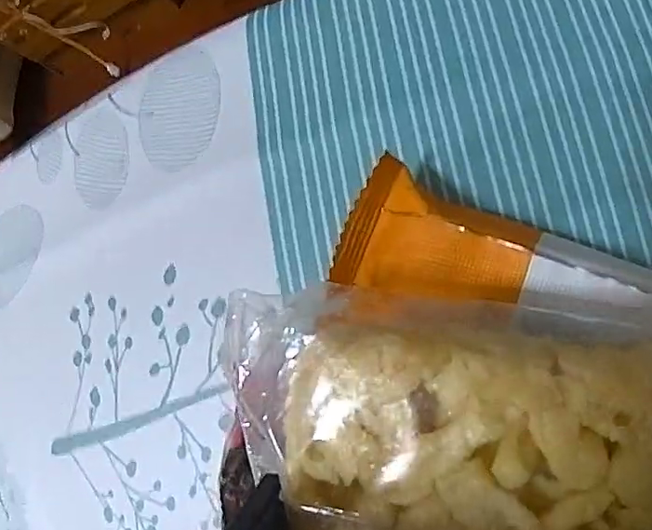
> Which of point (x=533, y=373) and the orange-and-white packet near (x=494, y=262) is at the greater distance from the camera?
orange-and-white packet near (x=494, y=262)
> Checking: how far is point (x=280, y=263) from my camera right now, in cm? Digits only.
16.1
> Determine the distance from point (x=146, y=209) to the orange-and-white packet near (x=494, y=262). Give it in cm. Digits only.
11.5
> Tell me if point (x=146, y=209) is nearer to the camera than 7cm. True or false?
false
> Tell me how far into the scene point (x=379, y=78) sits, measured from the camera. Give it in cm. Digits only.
15.9
